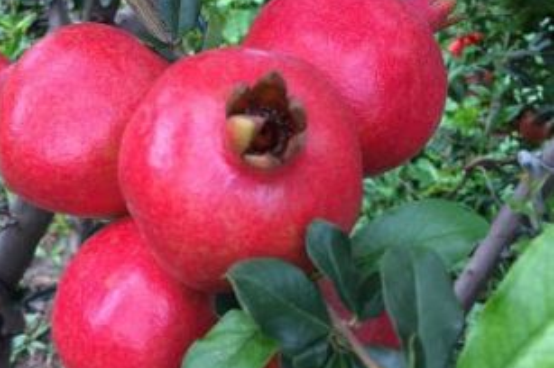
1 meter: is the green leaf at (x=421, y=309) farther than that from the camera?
No.
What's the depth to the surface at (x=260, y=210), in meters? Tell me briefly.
The surface at (x=260, y=210) is at a depth of 0.501 meters.
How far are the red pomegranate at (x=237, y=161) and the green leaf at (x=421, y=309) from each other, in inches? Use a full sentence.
The real-world distance between the red pomegranate at (x=237, y=161) and the green leaf at (x=421, y=309) is approximately 3.4 inches.
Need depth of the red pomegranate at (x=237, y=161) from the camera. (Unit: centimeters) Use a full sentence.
The z-distance from the camera to the red pomegranate at (x=237, y=161) is 49.9 centimeters.
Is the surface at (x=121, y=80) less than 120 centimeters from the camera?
Yes.
